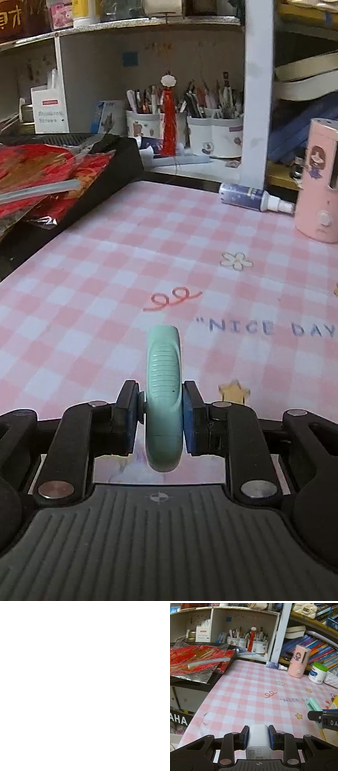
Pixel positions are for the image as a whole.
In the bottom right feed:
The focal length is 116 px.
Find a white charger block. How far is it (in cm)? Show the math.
Position in the image: (259, 740)
Opposite edges: (247, 742), (270, 742)
Apparent size = 270 - 247 = 23 px
Actual size ~ 2.2 cm
Distance = focal length * actual size / apparent size = 116 * 2.2 / 23 = 11.1 cm
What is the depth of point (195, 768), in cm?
4.9
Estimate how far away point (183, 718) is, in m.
0.696
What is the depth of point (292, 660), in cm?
55.3
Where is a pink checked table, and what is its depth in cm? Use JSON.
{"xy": [244, 692], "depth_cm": 39.2}
